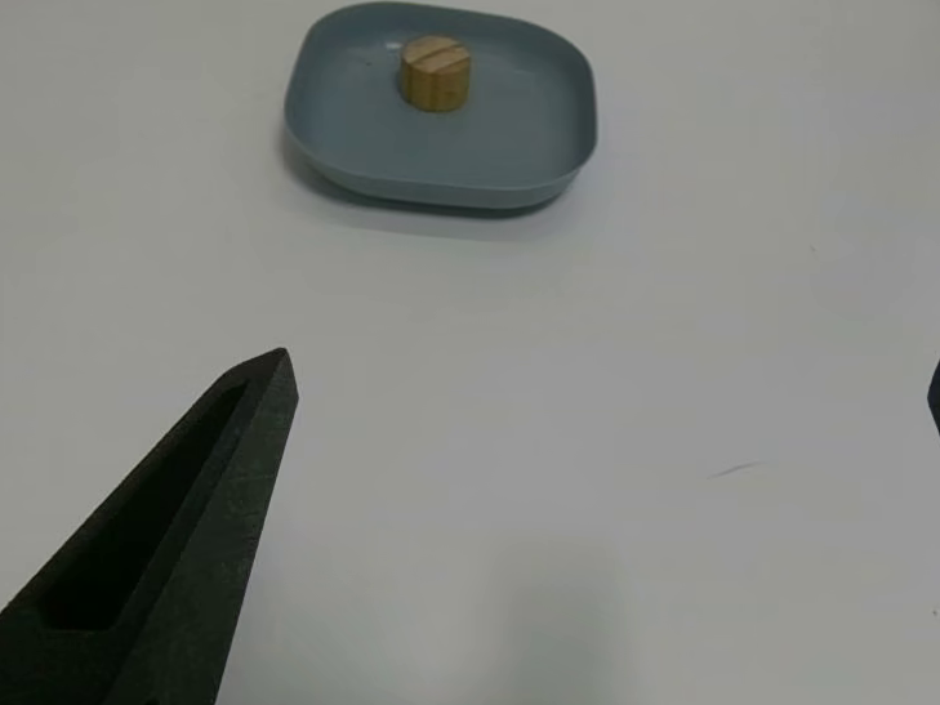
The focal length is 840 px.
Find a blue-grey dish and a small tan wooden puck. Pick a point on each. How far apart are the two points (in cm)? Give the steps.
Blue-grey dish: at (494, 154), depth ≈ 38.0 cm
Small tan wooden puck: at (431, 57), depth ≈ 38.1 cm
Offset across the image ≈ 5.4 cm
Depth offset = 38.1 - 38.0 = 0.1 cm
Total distance = √(offset across the image² + depth offset²) = √(5.4² + 0.1²) = 5.4 cm
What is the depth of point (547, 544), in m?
0.27
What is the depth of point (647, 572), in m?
0.27
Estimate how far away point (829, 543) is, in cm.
28.5
